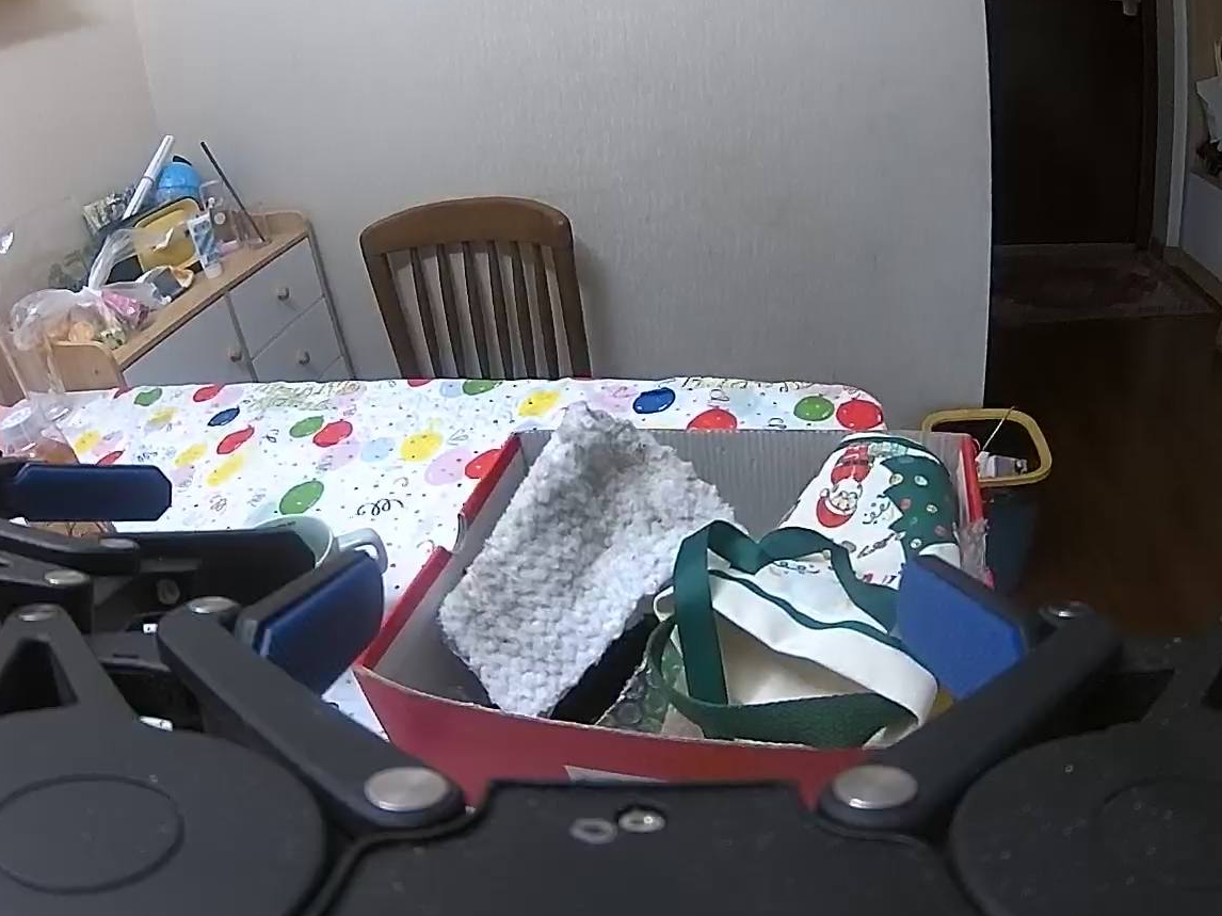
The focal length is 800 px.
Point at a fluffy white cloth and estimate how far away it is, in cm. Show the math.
Location: (587, 541)
Edge pixels: (463, 659), (666, 448)
Size in pixels = √((666 - 463)² + (659 - 448)²) = 293 px
True size ≈ 14.9 cm
Depth = focal length · true size / size in pixels = 800 · 14.9 / 293 = 40.7 cm
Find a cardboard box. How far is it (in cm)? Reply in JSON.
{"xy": [427, 700], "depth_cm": 30.4}
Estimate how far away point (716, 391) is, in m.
0.71
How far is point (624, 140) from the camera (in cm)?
132.2
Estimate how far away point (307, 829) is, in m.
0.05
